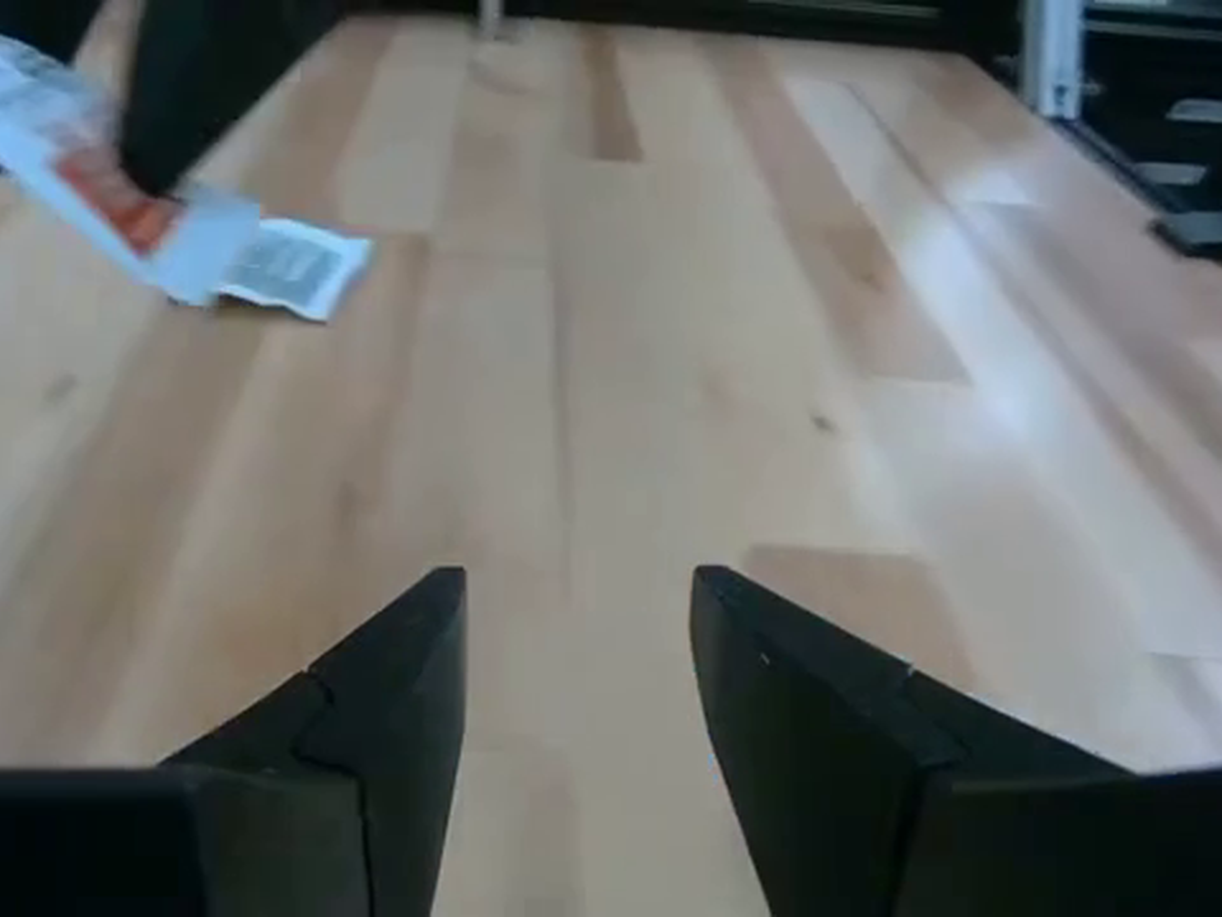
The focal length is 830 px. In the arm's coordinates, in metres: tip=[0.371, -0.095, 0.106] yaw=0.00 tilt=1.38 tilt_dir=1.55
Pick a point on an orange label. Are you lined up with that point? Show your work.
Orange label: at (138, 215)
Going straight down, the gripper lands at: (534, 882)
Offset right in the picture ≈ -0.070 m
Offset up in the picture ≈ 0.041 m
Picture right, in the arm's axes = (cos(yaw), sin(yaw)) = (cos(0.00), sin(0.00)) = (1.000, 0.000)
Picture up, in the arm's axes = (-sin(yaw), cos(yaw)) = (0.000, 1.000)
Move = offset right · picture right + offset up · picture up = -0.070 · (1.000, 0.000) + 0.041 · (0.000, 1.000) = (-0.070, 0.041) m
Goal = tip + move = (0.371, -0.095) + (-0.070, 0.041) = (0.301, -0.054) m
Length of the move = √((-0.070)² + 0.041²) = 0.081 m
Lined up (within 0.02 m)? 0.081 ≥ 0.02, so no
